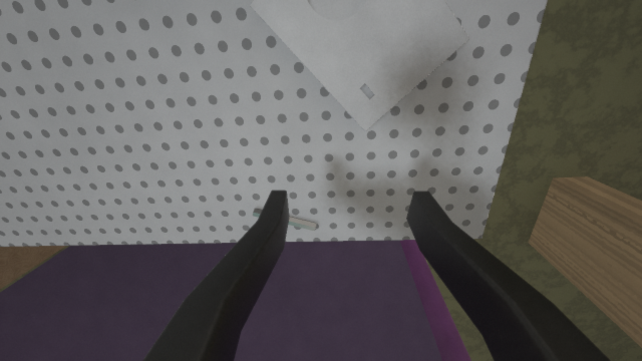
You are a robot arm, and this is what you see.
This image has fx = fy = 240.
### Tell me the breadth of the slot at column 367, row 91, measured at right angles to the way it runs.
About 4 millimetres

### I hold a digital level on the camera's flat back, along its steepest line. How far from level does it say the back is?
About 26 deg

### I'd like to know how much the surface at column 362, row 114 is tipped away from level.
About 0 deg

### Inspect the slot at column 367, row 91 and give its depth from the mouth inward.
About 4 millimetres

